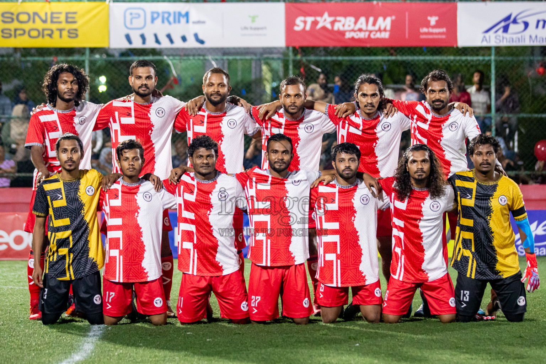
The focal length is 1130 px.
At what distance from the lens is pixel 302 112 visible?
10.7 meters

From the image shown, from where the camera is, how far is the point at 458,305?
951cm

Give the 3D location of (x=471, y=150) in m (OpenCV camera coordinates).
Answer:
(1.68, -0.27, 9.58)

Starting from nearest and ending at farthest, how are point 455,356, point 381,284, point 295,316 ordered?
point 455,356, point 295,316, point 381,284

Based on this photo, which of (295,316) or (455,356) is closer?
(455,356)

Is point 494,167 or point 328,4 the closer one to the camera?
point 494,167

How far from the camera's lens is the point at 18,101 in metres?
20.9

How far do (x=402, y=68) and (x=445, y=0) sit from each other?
738 cm

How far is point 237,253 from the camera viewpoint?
956 cm

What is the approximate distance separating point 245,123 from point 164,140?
813mm

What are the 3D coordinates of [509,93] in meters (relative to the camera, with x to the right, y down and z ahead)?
(4.33, -1.62, 20.73)

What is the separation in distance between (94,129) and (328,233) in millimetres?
2770

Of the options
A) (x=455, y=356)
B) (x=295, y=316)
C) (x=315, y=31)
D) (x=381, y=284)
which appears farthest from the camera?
(x=315, y=31)

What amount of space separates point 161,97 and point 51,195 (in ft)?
6.53

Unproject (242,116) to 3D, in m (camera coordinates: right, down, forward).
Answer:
(-0.29, -0.63, 10.91)

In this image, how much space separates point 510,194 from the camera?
9469 mm

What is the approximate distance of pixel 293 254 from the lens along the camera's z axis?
370 inches

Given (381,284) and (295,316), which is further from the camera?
(381,284)

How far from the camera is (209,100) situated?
418 inches

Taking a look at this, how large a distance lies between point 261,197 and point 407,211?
124 cm

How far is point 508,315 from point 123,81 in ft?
48.4

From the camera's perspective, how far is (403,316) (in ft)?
32.5

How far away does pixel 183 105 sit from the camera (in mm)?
11273
